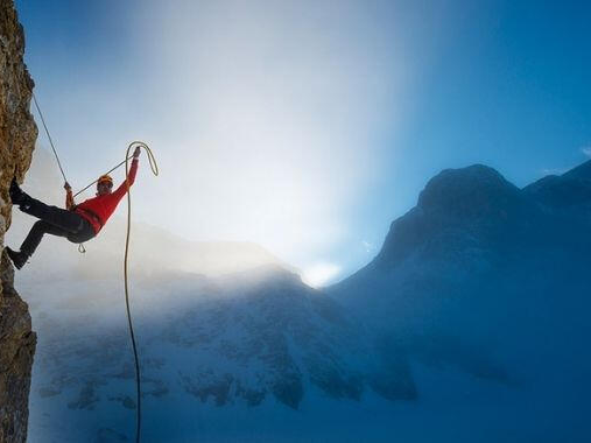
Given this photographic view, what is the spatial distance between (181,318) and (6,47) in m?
70.3

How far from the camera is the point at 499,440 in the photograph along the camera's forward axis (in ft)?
217

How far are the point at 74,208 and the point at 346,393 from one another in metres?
70.6

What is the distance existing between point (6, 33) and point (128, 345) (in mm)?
60946

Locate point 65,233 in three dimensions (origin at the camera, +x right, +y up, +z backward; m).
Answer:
(-4.71, -0.25, -8.35)

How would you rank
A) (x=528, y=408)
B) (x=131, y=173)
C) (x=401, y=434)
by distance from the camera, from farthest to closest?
(x=528, y=408), (x=401, y=434), (x=131, y=173)

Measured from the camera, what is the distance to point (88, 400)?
1973 inches

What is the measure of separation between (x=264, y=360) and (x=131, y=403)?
74.3ft

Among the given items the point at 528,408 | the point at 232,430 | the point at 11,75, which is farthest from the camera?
the point at 528,408

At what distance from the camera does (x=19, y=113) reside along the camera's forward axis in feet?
28.4

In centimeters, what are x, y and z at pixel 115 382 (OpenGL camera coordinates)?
(-2394, -2161, -5412)

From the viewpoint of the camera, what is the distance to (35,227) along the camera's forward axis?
8441 mm

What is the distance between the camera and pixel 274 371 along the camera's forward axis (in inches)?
2633

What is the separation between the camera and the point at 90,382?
52.9m

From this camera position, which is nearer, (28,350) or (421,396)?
(28,350)

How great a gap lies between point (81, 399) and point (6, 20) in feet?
176

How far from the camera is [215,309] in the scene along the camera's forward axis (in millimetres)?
78235

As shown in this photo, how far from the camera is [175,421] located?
53.6 meters

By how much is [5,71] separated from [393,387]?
81575 millimetres

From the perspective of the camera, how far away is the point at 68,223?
7.99 m

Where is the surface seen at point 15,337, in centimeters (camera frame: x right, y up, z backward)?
(-641, -266, -935)

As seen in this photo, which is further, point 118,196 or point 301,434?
point 301,434
